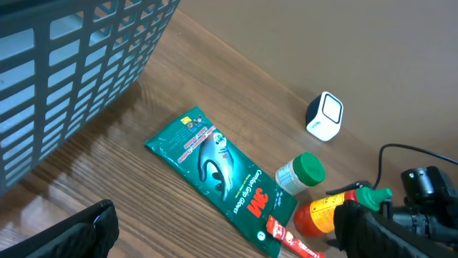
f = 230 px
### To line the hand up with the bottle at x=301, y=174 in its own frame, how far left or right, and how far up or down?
0.137 m to the right, 0.200 m down

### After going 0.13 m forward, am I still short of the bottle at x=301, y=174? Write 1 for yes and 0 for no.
1

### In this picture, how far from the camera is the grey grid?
0.224 m

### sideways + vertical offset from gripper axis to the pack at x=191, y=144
0.069 m to the left, 0.134 m down

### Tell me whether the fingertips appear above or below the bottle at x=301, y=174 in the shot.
below

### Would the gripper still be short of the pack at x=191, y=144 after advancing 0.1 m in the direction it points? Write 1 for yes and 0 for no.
1

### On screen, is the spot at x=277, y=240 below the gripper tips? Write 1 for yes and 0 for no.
1

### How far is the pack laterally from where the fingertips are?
0.069 m to the left

